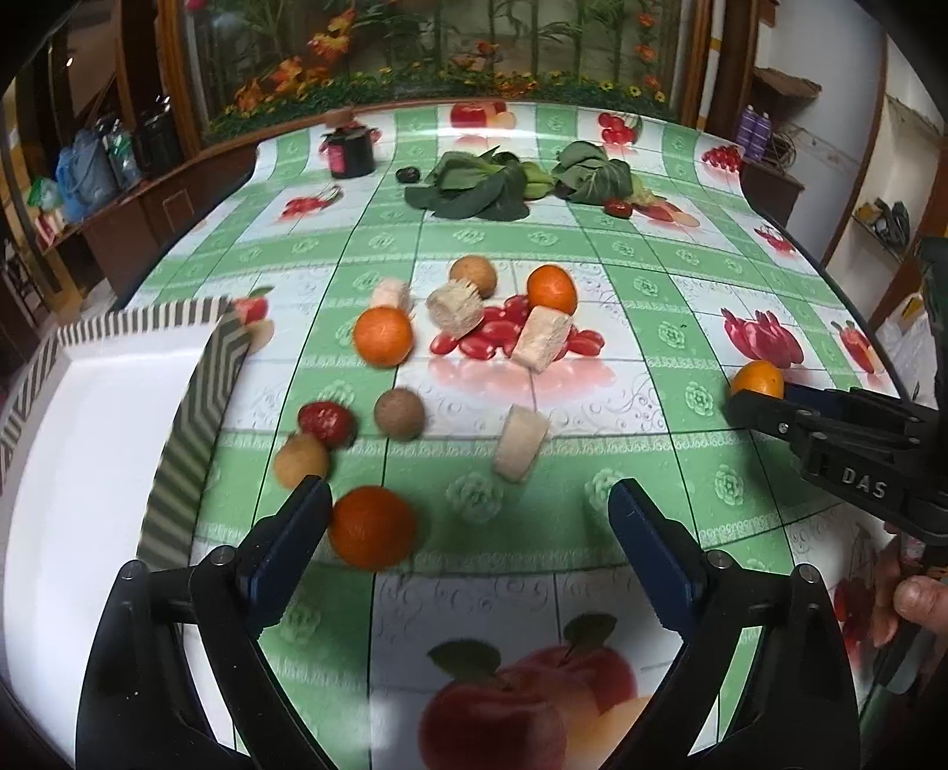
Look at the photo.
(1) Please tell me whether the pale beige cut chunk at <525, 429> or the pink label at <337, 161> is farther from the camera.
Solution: The pink label.
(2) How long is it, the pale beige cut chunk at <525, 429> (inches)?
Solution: About 1.1 in.
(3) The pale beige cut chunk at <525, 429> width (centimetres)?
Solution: About 1.5 cm.
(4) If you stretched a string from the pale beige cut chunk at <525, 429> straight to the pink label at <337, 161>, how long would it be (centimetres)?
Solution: About 39.5 cm.
